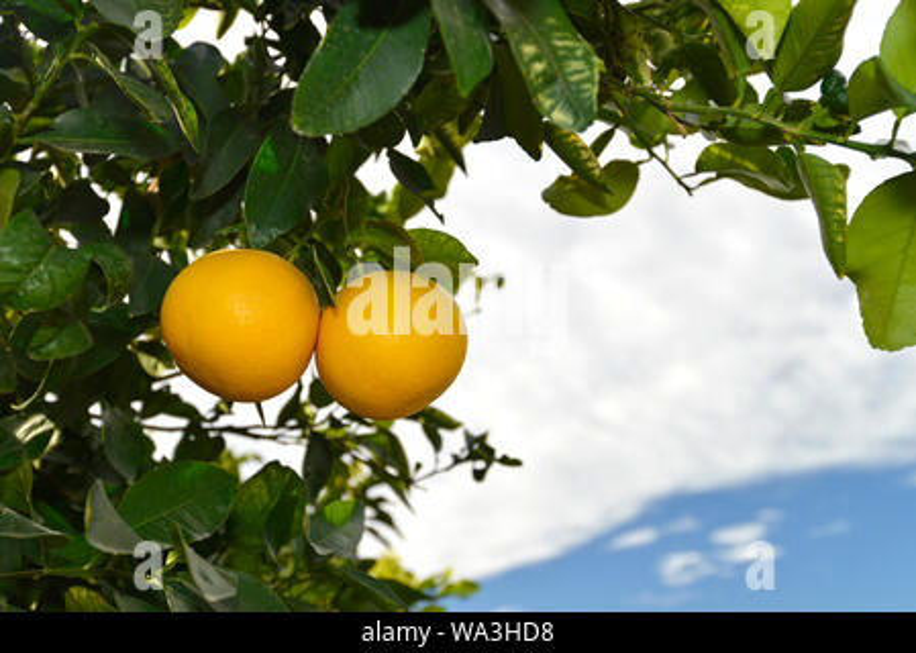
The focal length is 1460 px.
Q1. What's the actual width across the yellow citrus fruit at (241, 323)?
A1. 9.1 cm wide.

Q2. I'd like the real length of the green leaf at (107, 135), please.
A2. It comes to about 9.9 cm.

